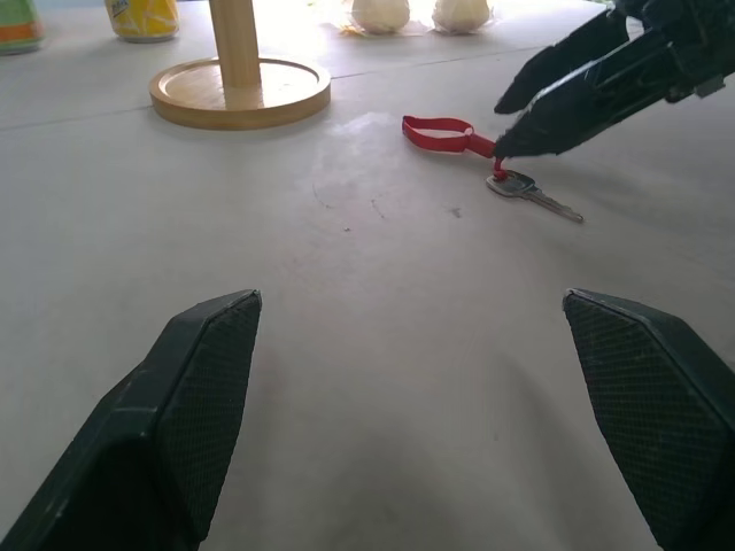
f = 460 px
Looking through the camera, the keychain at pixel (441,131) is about 0.275 m away.
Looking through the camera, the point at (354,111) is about 0.296 m away.
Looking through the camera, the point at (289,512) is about 0.099 m away.
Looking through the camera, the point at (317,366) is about 0.133 m away.
